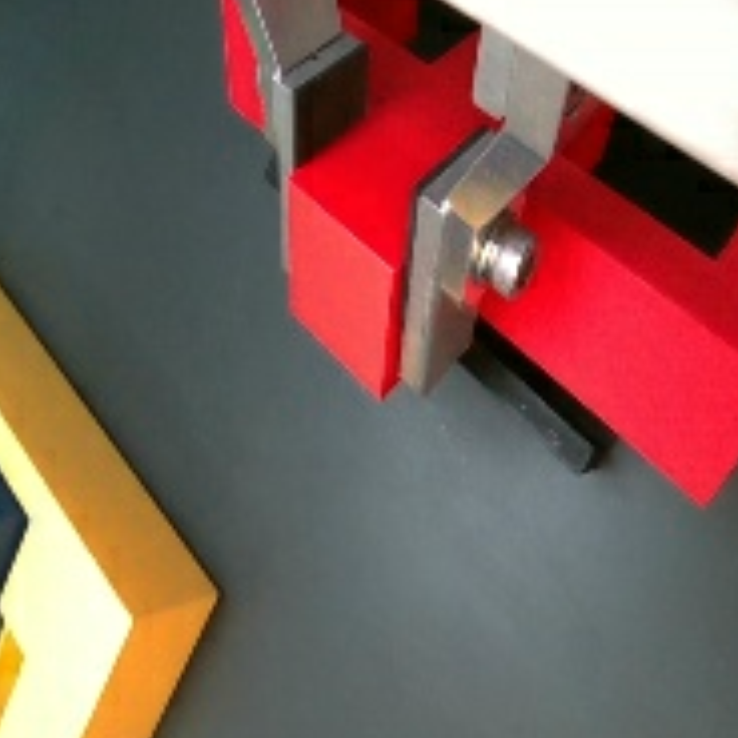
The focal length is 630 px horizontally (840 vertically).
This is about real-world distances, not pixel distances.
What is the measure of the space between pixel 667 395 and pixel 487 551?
0.314ft

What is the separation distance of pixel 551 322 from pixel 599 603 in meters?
0.091

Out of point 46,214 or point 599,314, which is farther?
point 46,214

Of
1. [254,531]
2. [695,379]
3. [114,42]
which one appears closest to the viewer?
[695,379]

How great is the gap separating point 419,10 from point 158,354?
0.510 ft

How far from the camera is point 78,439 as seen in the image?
27.0 cm

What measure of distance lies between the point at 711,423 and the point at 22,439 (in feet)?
0.780

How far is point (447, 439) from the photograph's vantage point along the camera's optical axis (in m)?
0.227

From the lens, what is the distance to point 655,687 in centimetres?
19.5

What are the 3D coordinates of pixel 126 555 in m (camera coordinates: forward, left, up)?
(0.234, 0.094, -0.054)

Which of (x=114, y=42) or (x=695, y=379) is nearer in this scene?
(x=695, y=379)

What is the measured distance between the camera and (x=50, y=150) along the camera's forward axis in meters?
0.322

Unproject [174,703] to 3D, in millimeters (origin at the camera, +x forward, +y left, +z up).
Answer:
(267, 86, -112)

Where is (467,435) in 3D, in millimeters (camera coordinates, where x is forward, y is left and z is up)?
(224, -34, -18)

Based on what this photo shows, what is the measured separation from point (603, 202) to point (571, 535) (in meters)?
0.094

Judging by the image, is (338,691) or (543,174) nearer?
(543,174)

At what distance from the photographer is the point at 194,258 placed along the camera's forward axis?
0.279 metres

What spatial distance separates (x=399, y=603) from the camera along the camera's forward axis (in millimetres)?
230

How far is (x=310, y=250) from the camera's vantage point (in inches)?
5.83

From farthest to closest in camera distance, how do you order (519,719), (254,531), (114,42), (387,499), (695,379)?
(114,42), (254,531), (387,499), (519,719), (695,379)

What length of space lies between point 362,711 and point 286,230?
0.476 feet

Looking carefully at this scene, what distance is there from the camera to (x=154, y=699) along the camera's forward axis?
9.95 inches

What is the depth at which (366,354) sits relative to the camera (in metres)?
0.146
